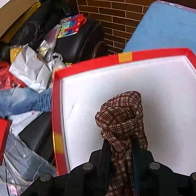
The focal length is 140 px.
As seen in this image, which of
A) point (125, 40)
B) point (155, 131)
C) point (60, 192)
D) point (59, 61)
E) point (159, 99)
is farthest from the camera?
point (125, 40)

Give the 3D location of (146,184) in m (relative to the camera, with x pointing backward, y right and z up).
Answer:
(-0.065, 0.026, -0.050)

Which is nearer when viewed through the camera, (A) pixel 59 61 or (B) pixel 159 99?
(B) pixel 159 99

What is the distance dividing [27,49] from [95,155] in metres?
0.668

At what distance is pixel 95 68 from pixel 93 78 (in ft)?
0.062

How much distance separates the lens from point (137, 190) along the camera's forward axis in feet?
0.212

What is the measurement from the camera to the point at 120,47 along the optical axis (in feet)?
3.188

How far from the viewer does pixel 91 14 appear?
0.860 metres

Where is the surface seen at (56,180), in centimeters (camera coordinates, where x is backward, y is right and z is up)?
(-7.4, -2.8, -5.1)

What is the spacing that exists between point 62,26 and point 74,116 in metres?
0.806

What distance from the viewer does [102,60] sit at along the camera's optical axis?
233 mm

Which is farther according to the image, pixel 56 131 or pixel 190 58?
pixel 190 58

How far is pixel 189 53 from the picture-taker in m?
0.219

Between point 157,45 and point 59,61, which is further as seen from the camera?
point 59,61

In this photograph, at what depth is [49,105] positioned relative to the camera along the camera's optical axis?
636mm

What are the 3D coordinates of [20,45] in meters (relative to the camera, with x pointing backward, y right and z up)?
(-0.569, -0.384, 0.252)

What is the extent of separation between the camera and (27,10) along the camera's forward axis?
0.609 metres

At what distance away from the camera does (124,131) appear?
11.0cm

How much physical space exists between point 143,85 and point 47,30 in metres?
0.747

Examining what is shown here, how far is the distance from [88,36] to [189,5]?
1.981 feet

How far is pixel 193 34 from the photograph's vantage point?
0.995ft

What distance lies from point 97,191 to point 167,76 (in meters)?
0.215

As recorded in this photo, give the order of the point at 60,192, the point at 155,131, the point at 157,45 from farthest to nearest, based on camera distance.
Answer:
1. the point at 157,45
2. the point at 155,131
3. the point at 60,192
